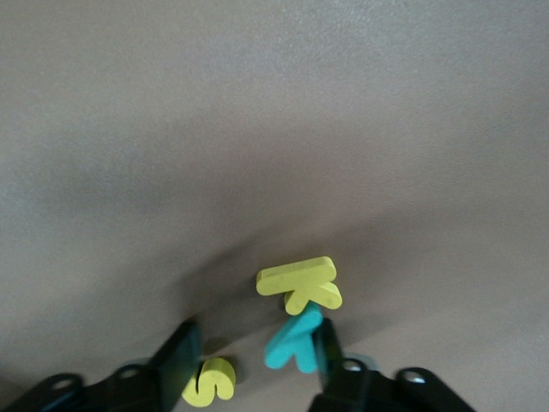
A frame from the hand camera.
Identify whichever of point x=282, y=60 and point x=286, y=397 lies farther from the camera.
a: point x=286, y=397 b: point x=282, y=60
a
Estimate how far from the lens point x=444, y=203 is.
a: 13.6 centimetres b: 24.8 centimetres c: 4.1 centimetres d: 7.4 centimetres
a
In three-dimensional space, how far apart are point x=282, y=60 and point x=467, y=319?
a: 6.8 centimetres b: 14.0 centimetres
b
